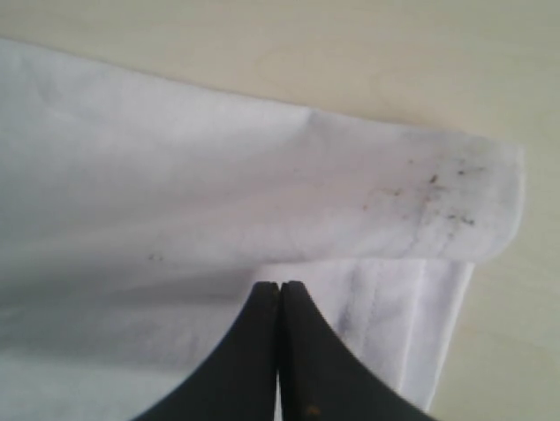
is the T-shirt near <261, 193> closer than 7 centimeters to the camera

No

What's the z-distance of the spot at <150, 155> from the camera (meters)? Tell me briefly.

Seen from the camera, the spot at <150, 155> lies at a depth of 0.146 meters.

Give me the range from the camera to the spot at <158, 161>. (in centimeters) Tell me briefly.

Measured from the camera, the spot at <158, 161> is 14.6 centimeters away.

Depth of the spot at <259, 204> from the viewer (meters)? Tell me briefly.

Relative to the camera, the spot at <259, 204> sits at a depth of 0.139 meters.

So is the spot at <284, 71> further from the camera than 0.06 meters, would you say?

Yes

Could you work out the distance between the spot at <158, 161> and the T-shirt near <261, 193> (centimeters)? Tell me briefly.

The real-world distance between the spot at <158, 161> and the T-shirt near <261, 193> is approximately 3.7 centimeters.

